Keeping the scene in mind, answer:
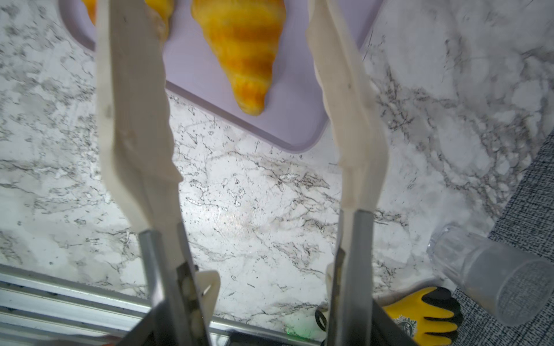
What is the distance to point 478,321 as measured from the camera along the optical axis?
0.344m

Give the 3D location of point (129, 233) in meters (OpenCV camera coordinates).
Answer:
(-0.161, 0.072, 0.223)

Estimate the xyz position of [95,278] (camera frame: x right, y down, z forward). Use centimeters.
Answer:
(-20.3, 12.3, 22.7)

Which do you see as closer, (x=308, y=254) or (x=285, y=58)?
(x=285, y=58)

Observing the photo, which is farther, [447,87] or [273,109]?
[447,87]

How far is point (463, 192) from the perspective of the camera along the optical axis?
0.290 m

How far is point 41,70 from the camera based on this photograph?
7.15 inches

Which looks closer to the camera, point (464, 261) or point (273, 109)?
point (273, 109)

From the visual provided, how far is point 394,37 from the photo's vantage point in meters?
0.228

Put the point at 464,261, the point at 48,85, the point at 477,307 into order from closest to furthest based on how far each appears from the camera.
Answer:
the point at 48,85
the point at 464,261
the point at 477,307

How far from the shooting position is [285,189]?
243 millimetres

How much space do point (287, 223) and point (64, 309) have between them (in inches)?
11.01

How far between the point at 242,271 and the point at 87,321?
0.628ft

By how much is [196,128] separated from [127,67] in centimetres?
15.0

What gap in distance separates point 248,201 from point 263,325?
178 millimetres

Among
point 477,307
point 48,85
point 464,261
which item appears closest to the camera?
point 48,85

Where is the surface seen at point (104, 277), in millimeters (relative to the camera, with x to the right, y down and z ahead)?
(-194, 123, 228)

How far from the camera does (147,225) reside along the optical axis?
0.063m

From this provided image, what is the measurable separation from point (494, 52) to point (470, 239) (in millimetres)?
234

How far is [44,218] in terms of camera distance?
0.206 metres

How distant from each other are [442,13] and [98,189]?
44.0cm

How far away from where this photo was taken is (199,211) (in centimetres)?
23.1

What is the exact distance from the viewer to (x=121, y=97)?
2.49 inches
